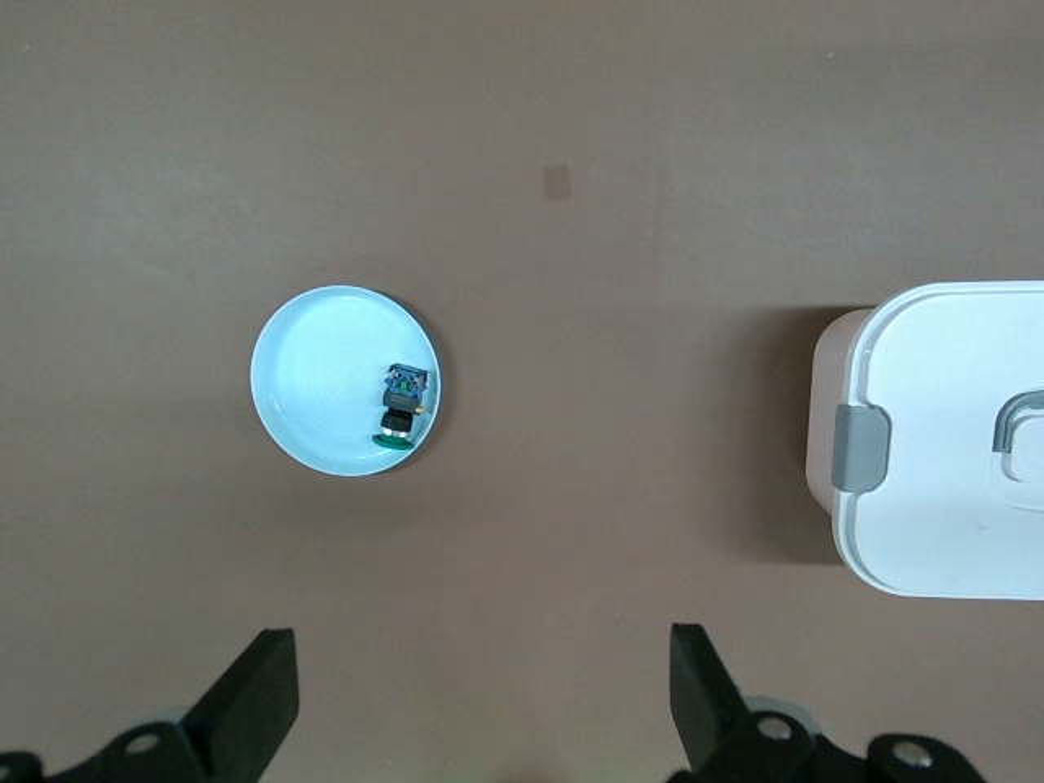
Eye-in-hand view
Which image half, right or left, should the arm drop a lid in so it shares a side with the pale blue plate seen at (312, 384)?
Options: right | left
left
From the middle of the image, which direction, left or right, should a sideways sweep go so that it reaches the border having never met the white box seen at (955, 424)?
Options: right | left
left
Which half of a non-mirrored copy of this photo contains the part of the white box seen at (955, 424), left or right?
Options: right | left
right
